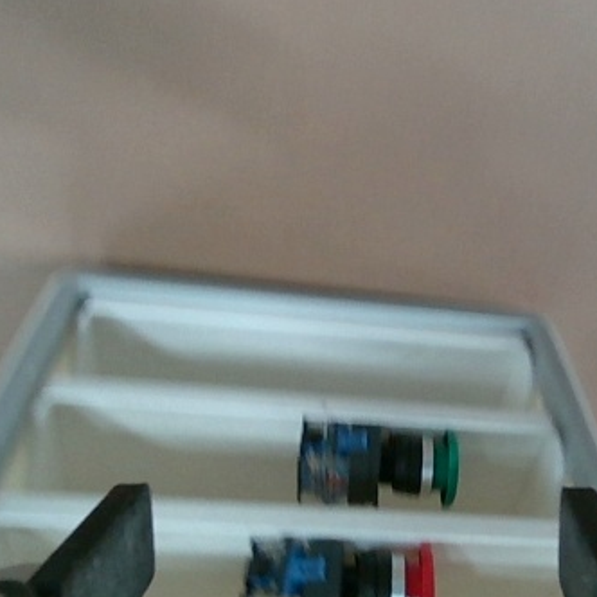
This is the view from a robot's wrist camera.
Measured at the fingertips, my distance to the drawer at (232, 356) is 25.2 centimetres.
